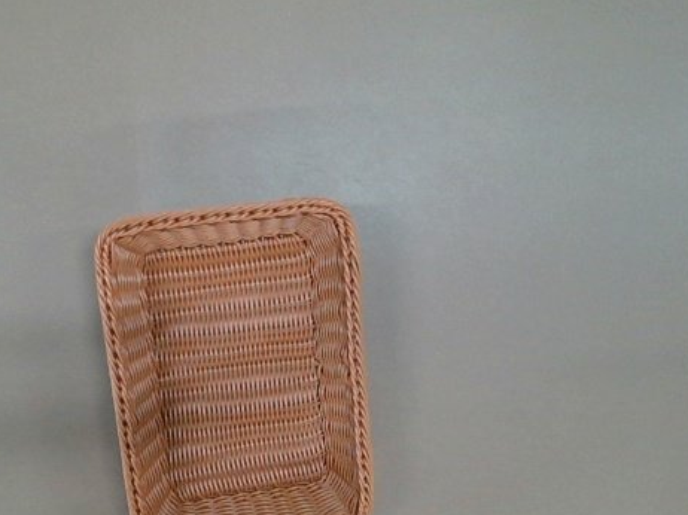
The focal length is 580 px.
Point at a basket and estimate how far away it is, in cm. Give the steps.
Position in the image: (230, 304)
Opposite edges: (113, 391), (362, 364)
Size in the image = √((362 - 113)² + (391 - 364)²) = 250 px
Actual size ≈ 24.1 cm
Distance = focal length × actual size / size in the image = 580 × 24.1 / 250 = 55.9 cm
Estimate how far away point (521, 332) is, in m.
0.621
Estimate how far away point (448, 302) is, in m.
0.613
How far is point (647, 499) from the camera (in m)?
0.659
